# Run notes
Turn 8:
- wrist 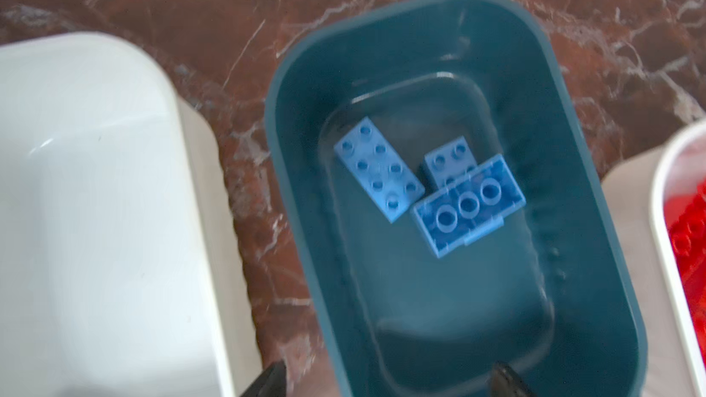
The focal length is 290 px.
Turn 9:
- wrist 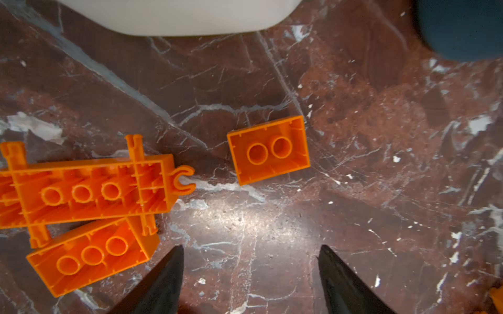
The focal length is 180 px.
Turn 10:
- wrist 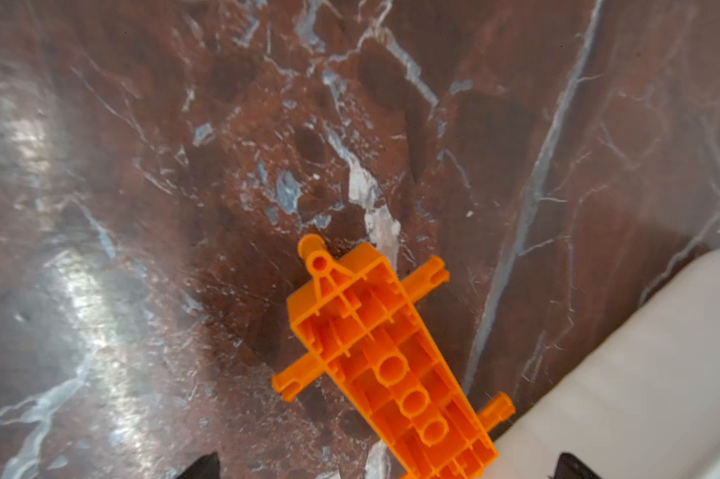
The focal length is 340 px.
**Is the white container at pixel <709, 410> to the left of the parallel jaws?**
No

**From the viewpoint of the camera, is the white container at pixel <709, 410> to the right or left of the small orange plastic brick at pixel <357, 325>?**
Right

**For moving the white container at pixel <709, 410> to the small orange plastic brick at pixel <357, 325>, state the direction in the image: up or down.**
Up

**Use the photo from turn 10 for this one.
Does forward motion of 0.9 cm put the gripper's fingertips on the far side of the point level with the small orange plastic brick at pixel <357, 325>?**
No

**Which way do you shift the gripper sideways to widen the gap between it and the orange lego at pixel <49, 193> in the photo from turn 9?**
Right

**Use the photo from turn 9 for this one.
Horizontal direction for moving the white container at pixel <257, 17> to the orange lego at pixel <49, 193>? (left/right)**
Left

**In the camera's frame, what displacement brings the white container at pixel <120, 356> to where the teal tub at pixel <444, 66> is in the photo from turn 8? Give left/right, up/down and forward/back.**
23.3 cm right, 19.9 cm up and 1.5 cm forward

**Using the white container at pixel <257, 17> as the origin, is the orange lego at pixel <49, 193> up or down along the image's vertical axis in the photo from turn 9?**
Down

